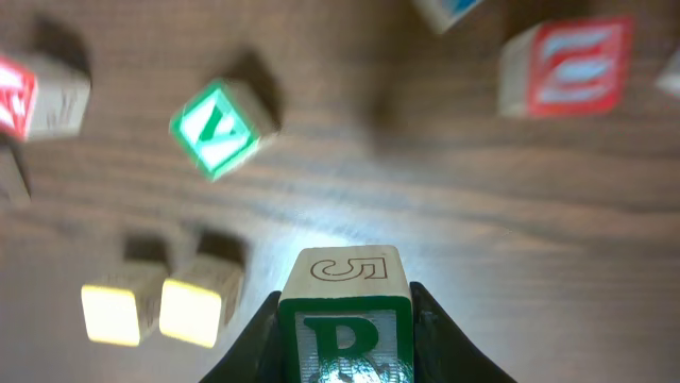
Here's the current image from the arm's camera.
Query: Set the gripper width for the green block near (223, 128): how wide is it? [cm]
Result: 3.7 cm.
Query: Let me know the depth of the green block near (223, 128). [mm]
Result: 142 mm.
